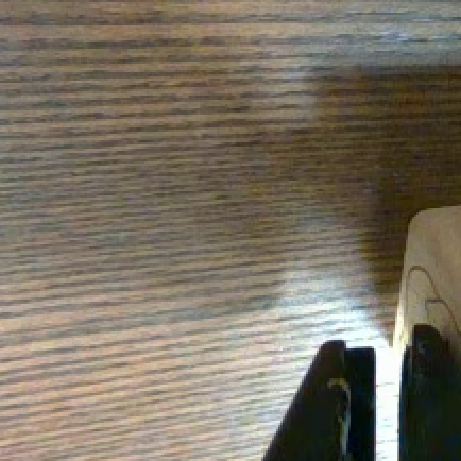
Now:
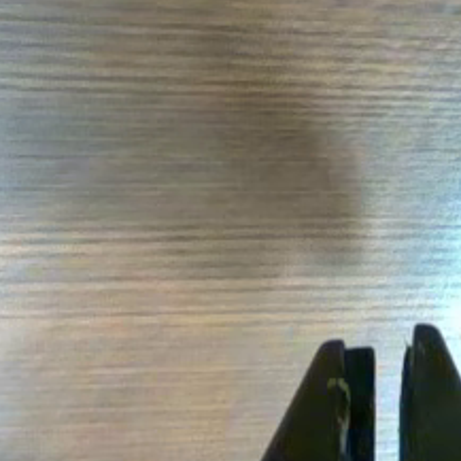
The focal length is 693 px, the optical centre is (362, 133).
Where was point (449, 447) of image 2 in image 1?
on the gripper
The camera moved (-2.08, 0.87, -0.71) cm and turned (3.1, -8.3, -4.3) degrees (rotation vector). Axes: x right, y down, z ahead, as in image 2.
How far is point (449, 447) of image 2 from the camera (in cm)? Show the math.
Match in image 1: it moves with the camera, so can't triangulate
Estimated depth: about 6.6 cm
